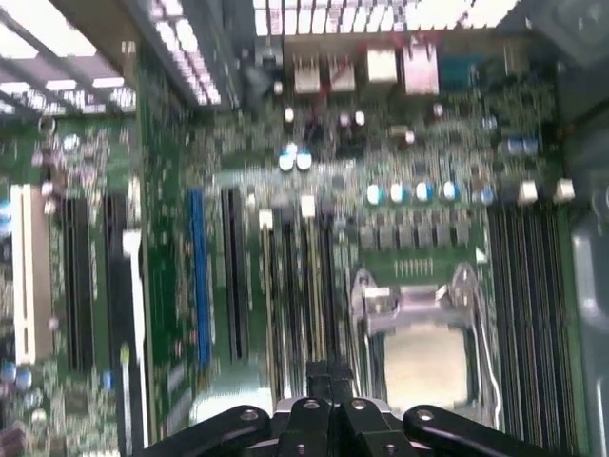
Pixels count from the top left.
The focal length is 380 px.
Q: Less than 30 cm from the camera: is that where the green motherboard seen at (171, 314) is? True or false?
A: true
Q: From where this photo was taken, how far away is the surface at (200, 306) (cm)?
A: 19.1
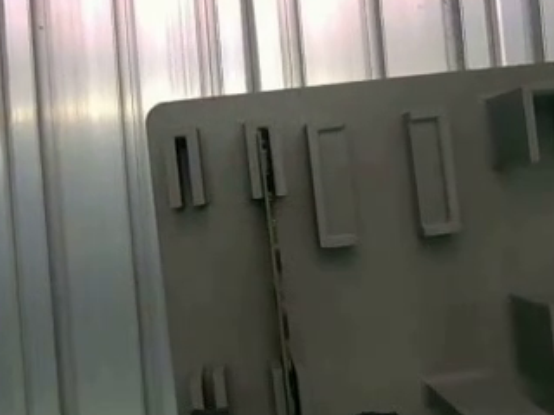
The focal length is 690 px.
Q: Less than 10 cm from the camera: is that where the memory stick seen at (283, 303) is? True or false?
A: false
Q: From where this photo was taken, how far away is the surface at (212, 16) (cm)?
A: 32.8
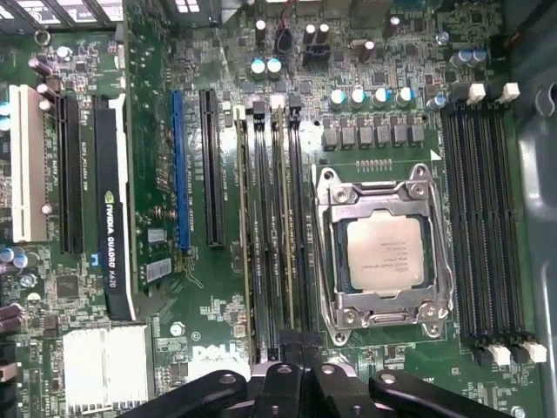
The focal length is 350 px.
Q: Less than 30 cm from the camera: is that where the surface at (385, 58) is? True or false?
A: true
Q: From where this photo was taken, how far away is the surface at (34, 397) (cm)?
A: 19.1
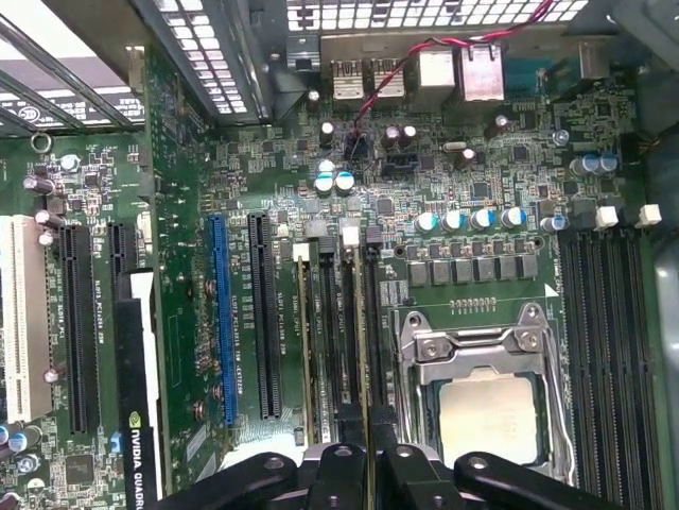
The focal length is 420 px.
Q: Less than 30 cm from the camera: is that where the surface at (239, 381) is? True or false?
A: true
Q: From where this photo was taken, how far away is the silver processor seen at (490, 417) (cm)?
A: 18.7
